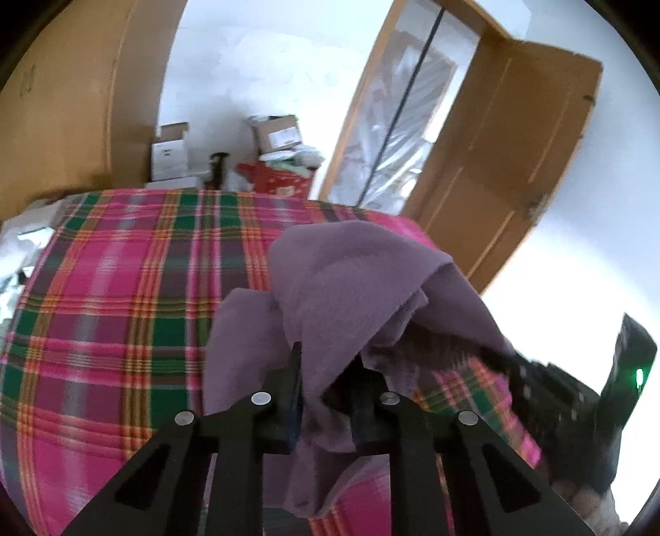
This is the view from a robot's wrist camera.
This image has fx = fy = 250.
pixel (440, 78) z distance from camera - 1258 mm
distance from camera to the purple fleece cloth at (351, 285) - 111 mm
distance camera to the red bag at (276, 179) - 1029 mm
